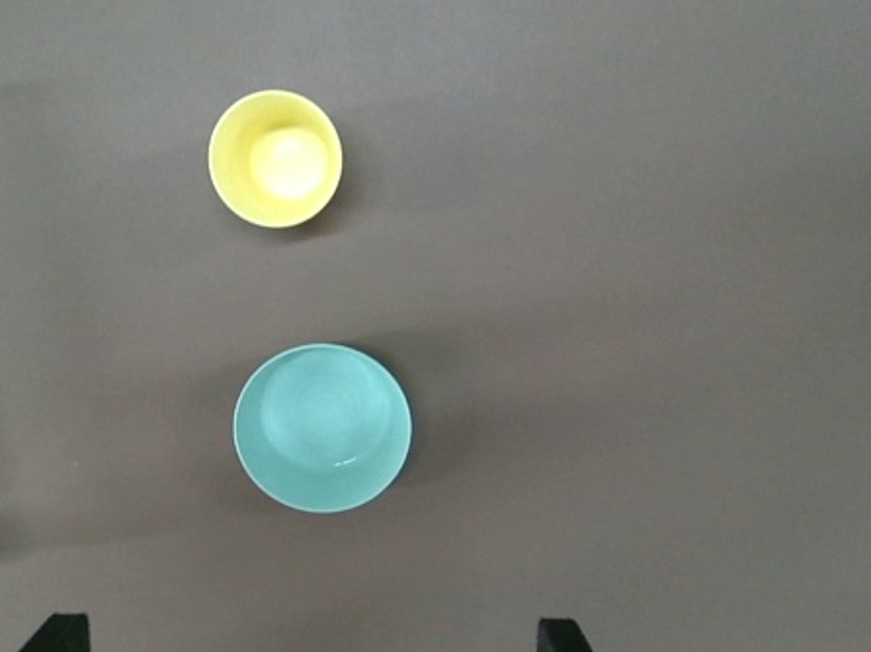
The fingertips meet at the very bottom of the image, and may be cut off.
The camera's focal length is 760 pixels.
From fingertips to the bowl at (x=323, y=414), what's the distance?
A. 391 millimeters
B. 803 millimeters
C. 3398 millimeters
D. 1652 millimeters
A. 391 millimeters
